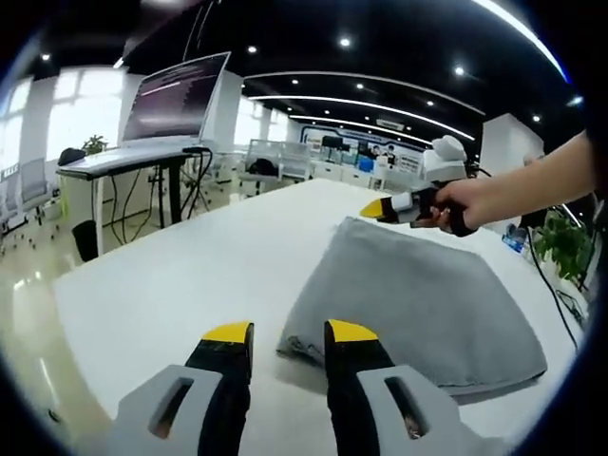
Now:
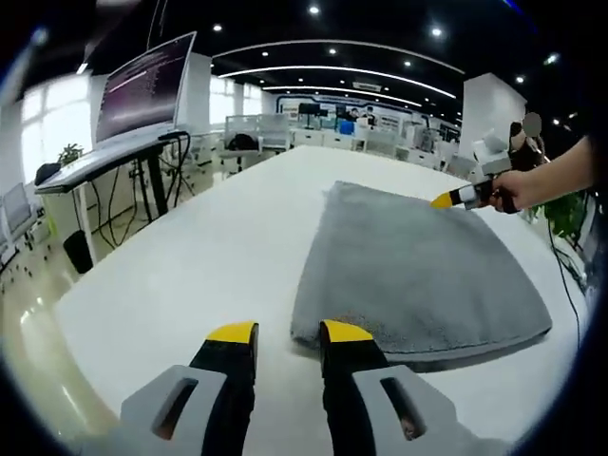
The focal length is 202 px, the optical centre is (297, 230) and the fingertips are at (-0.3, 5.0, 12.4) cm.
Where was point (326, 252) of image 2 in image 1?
[325, 281]
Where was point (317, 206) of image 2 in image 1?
[325, 238]
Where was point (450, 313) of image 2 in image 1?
[439, 353]
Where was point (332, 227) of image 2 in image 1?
[336, 259]
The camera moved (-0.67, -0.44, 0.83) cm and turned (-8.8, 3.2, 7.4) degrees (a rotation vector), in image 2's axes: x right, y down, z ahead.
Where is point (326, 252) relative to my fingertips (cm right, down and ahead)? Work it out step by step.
Match in image 1: (325, 281)
Lens distortion: small
With the camera's turn undone = (325, 281) rotated by (8.8, -3.2, -7.4) degrees = (317, 246)
Disparity in x = 317 - 326 = -9 px, too small to triangulate
Depth by eye ≈ 20.5 cm
Right of the camera = (x - centre x) * depth / focal length = (326 - 297) * 20.5 / 202 = 2.9 cm
Down from the camera = (y - centre y) * depth / focal length = (252 - 230) * 20.5 / 202 = 2.2 cm
From the fingertips = (right, down, depth) - fingertips = (2.9, 2.2, 20.5) - (-0.3, 5.0, 12.4) = (3.2, -2.8, 8.1) cm
Between the fingers? no
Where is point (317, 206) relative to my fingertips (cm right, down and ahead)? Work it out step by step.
Match in image 1: (325, 238)
Lens distortion: small
With the camera's turn undone = (325, 238) rotated by (8.8, -3.2, -7.4) degrees = (313, 204)
Disparity in x = 313 - 317 = -4 px, too small to triangulate
Depth by eye ≈ 32.2 cm
Right of the camera = (x - centre x) * depth / focal length = (317 - 297) * 32.2 / 202 = 3.2 cm
Down from the camera = (y - centre y) * depth / focal length = (206 - 230) * 32.2 / 202 = -3.8 cm
From the fingertips = (right, down, depth) - fingertips = (3.2, -3.8, 32.2) - (-0.3, 5.0, 12.4) = (3.5, -8.8, 19.8) cm
Between the fingers? no
